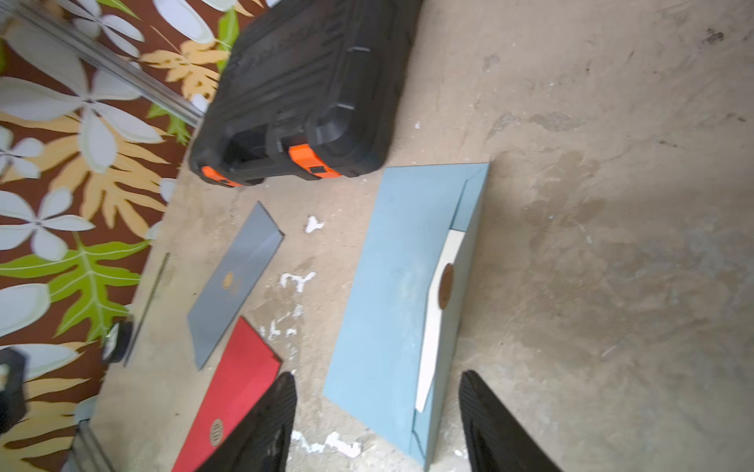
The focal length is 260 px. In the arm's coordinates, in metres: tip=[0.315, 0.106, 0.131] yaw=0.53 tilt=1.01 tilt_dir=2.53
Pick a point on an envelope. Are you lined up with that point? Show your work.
Envelope: at (388, 372)
Where the gripper would land if it went straight down: (471, 375)
Offset right in the picture ≈ -0.066 m
Offset up in the picture ≈ 0.000 m
Picture right, in the arm's axes = (cos(yaw), sin(yaw)) = (cos(0.53), sin(0.53)) = (0.863, 0.506)
Picture up, in the arm's axes = (-sin(yaw), cos(yaw)) = (-0.506, 0.863)
Move = offset right · picture right + offset up · picture up = -0.066 · (0.863, 0.506) + 0.000 · (-0.506, 0.863) = (-0.057, -0.033) m
Goal = tip + move = (0.315, 0.106) + (-0.057, -0.033) = (0.258, 0.073) m
Distance to move = √((-0.057)² + (-0.033)²) = 0.066 m
Lined up (within 0.02 m)? 0.066 ≥ 0.02, so no
